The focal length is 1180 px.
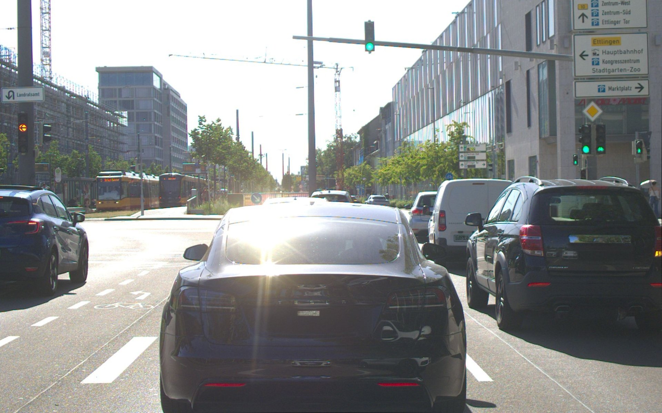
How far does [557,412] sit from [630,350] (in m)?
3.69

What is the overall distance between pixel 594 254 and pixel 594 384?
111 inches

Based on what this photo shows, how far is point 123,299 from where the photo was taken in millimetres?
16772

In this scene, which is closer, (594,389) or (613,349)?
(594,389)

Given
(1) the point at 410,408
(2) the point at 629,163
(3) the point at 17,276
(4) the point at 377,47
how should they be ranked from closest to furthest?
(1) the point at 410,408 < (3) the point at 17,276 < (4) the point at 377,47 < (2) the point at 629,163

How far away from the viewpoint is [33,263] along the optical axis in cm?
1648

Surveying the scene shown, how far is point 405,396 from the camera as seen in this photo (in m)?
6.79

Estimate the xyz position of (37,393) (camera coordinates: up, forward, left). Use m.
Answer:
(-1.45, 9.01, 2.22)

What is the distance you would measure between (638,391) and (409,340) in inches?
129

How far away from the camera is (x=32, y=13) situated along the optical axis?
1255 inches

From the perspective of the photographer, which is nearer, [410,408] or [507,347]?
[410,408]

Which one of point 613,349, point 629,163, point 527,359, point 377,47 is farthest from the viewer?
point 629,163

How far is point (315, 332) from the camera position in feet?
22.3

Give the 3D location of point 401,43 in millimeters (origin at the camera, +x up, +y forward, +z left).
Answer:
(4288, 32152, -1973)

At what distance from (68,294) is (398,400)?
37.8 ft

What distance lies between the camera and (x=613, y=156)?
72373 millimetres

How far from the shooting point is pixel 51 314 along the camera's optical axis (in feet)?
48.3

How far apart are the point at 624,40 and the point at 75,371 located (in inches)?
974

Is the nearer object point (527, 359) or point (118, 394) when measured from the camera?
point (118, 394)

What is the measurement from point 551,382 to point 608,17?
24.2 meters

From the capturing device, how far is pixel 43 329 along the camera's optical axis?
1314 centimetres

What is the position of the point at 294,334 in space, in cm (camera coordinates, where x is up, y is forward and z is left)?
(-76, 681, 19)

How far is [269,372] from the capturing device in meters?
6.78
